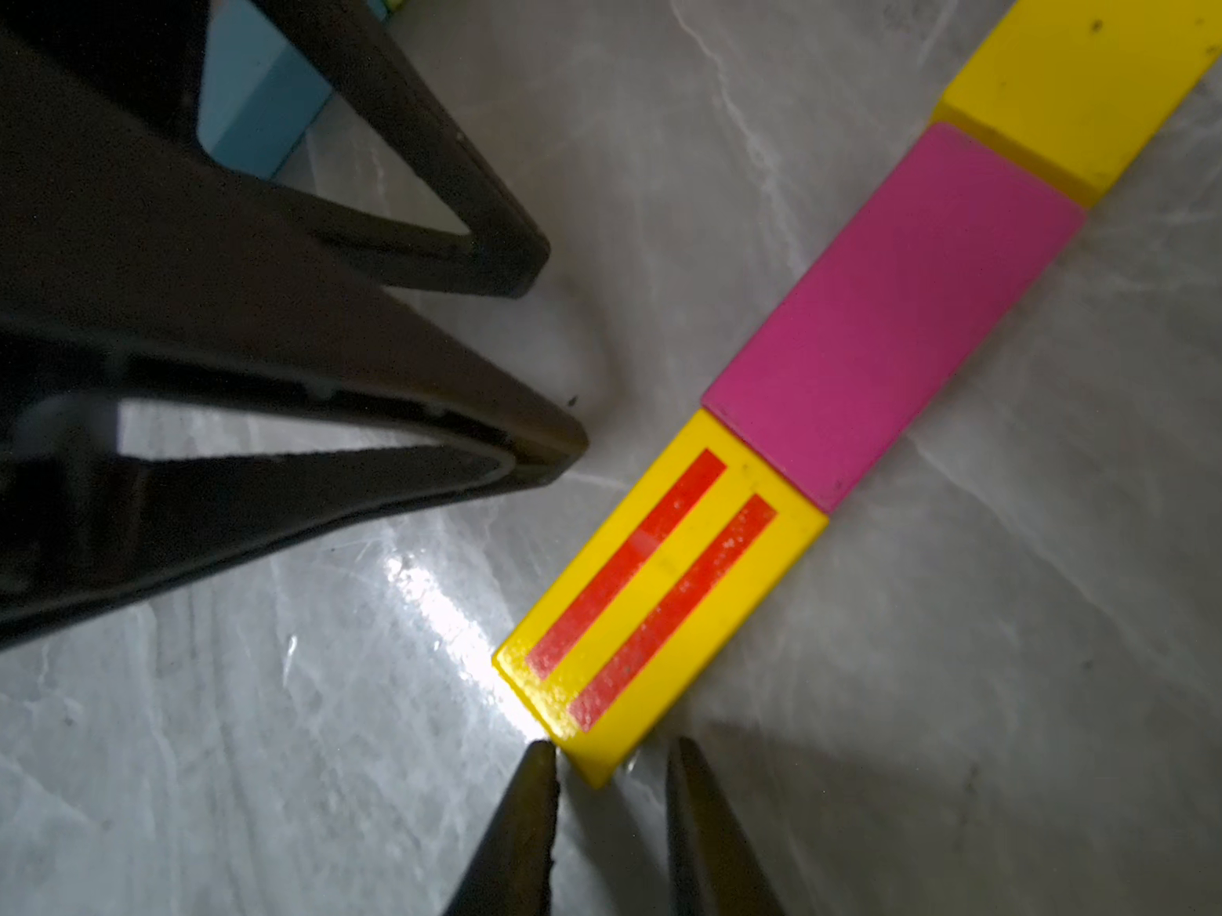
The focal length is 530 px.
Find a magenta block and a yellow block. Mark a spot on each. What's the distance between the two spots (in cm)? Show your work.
Magenta block: pixel (965, 226), depth ≈ 8.6 cm
Yellow block: pixel (708, 530), depth ≈ 8.9 cm
Gap across the image ≈ 6.2 cm
Depth gap = 8.9 - 8.6 = 0.3 cm
Total distance = sqrt(gap across the image^2 + depth gap^2) = sqrt(6.2^2 + 0.3^2) = 6.2 cm
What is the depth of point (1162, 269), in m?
0.092
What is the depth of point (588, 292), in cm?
11.6
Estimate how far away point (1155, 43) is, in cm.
8.4
